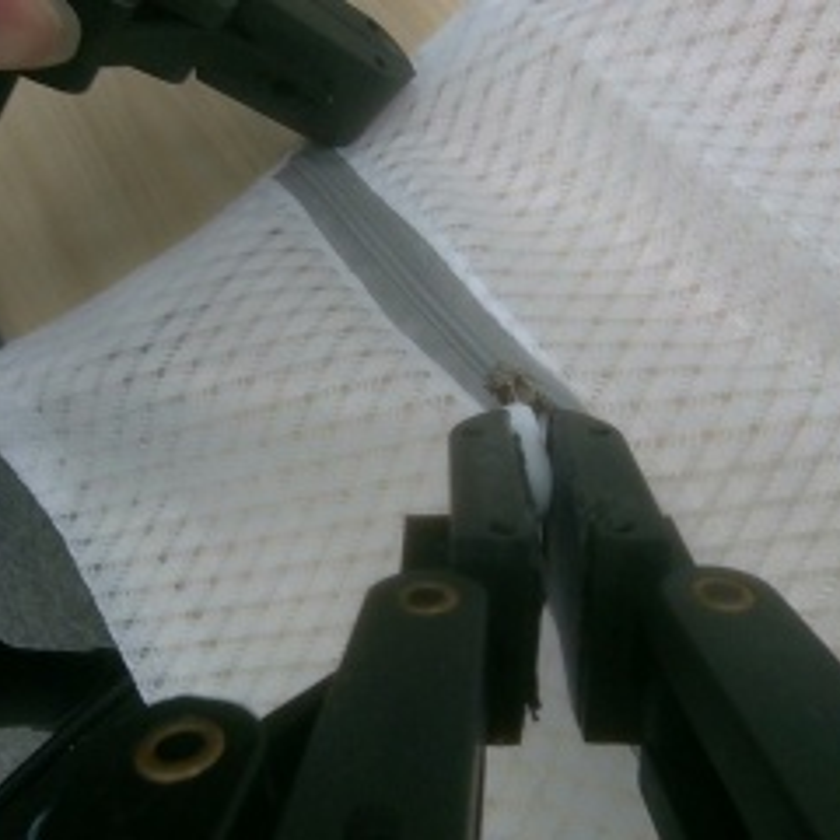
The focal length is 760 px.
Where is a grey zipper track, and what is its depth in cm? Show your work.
Location: (418, 292)
Endpoints: (393, 323), (449, 270)
Size in the image = sqrt((449 - 393)**2 + (323 - 270)**2) = 77 px
True size ~ 1.6 cm
Distance from the camera = focal length * true size / size in the image = 760 * 1.6 / 77 = 15.8 cm
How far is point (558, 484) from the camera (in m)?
0.091
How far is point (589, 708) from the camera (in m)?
0.077
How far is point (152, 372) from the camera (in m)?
0.165
